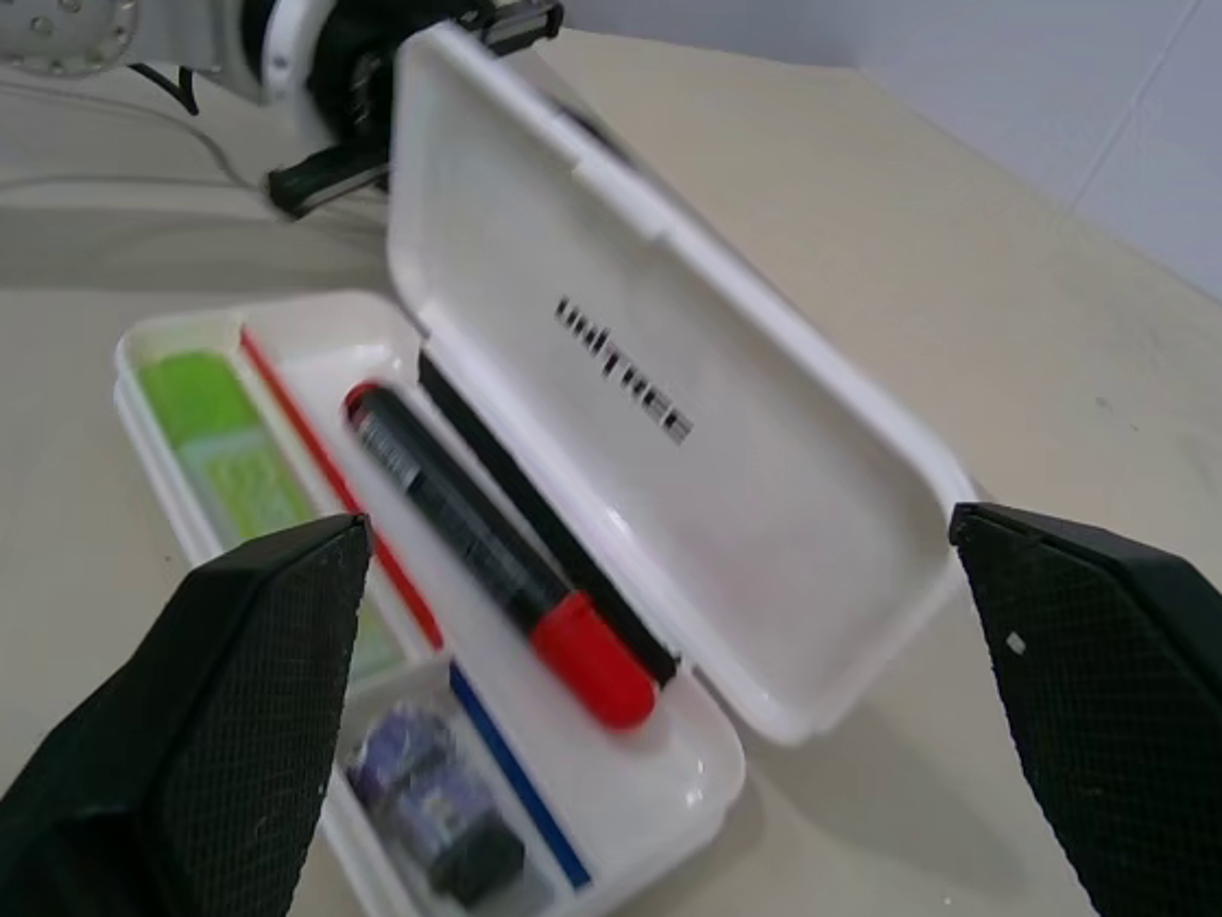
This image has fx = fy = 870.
The marker @ [542, 603] appears at a camera distance of 23.7 centimeters.
The physical width of the marker @ [542, 603] comes out to 1.7 centimeters.
In the real scene, the lid @ [725, 544] and the marker @ [542, 603] are separated by 5.2 centimeters, point to point.
